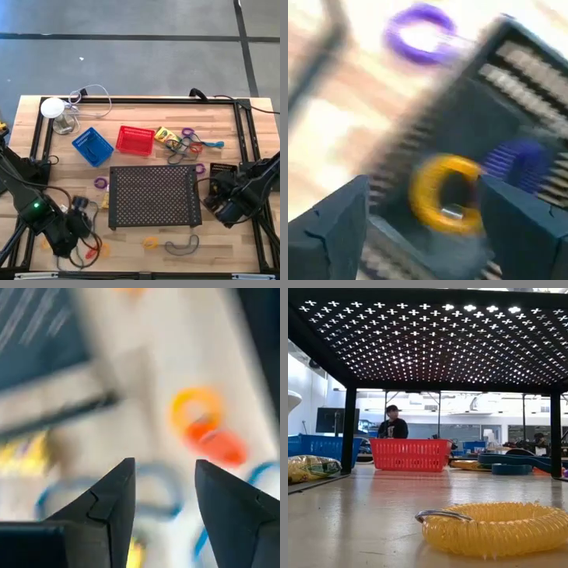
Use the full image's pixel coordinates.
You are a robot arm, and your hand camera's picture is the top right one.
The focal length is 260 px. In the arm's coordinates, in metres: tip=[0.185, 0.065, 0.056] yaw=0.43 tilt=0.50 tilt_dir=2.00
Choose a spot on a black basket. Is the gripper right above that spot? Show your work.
Black basket: at (542, 147)
Where the gripper would land: (418, 179)
Offset right in the picture: about 0.091 m
Offset up in the picture: about 0.023 m
Picture right, in the arm's axes = (cos(yaw), sin(yaw)) = (cos(0.43), sin(0.43)) = (0.909, 0.417)
Picture up, in the arm's axes = (-sin(yaw), cos(yaw)) = (-0.417, 0.909)
Move = offset right * picture right + offset up * picture up = 0.091 * (0.909, 0.417) + 0.023 * (-0.417, 0.909) = (0.073, 0.059) m
New position = tip + move = (0.185, 0.065) + (0.073, 0.059) = (0.258, 0.124) m
Length of the move = sqrt(0.073^2 + 0.059^2) = 0.094 m
Lined up (within 0.02 m)? 0.094 >= 0.02, so no
